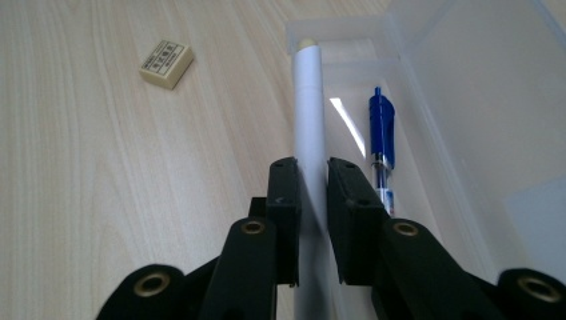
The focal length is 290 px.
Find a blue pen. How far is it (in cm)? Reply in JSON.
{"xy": [382, 110], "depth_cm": 18.6}
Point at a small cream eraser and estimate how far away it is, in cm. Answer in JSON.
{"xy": [163, 67], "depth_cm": 19.2}
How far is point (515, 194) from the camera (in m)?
0.129
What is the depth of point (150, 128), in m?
0.187
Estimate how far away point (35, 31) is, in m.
0.219
